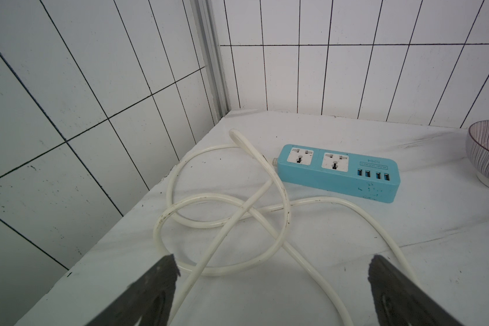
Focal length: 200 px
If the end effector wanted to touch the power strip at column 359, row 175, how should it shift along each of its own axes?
right by 11.4 cm / down by 4.6 cm / forward by 14.3 cm
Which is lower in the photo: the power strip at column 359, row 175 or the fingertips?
the fingertips
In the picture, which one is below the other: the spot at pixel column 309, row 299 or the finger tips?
the spot at pixel column 309, row 299
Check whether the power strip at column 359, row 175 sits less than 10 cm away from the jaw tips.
no
